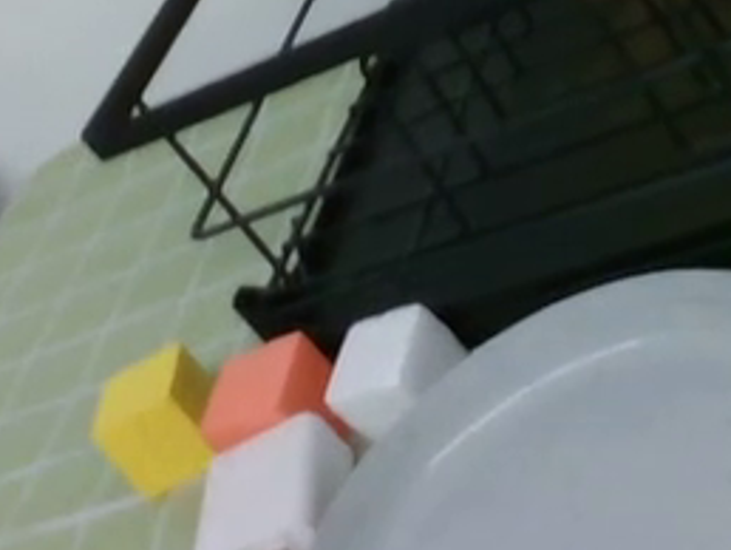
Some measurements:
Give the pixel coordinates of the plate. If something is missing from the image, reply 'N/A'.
x=596, y=540

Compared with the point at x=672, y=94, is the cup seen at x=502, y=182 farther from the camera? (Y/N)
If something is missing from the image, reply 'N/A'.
N/A

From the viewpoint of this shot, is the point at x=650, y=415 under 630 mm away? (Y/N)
Y.

